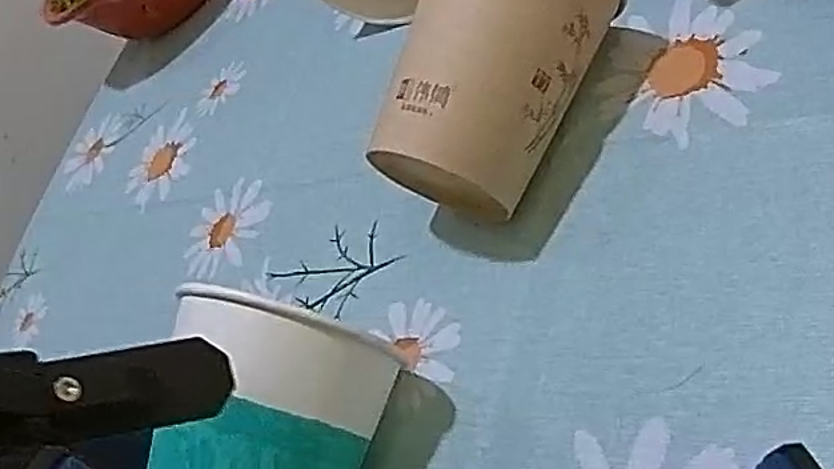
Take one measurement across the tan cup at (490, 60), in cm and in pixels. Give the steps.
True span ≈ 5.6 cm
Edges: (413, 21), (570, 100)
Apparent span = √((570 − 413)² + (100 − 21)²) = 176 px
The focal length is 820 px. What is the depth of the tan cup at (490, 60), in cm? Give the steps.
Depth = focal length × true span ÷ apparent span = 820 × 5.6 ÷ 176 = 26.1 cm
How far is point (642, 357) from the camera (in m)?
0.216
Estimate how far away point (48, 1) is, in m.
0.555
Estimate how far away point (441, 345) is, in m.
0.262
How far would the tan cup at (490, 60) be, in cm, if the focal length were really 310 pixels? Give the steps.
Depth = focal length × true span ÷ apparent span = 310 × 5.6 ÷ 176 = 9.9 cm
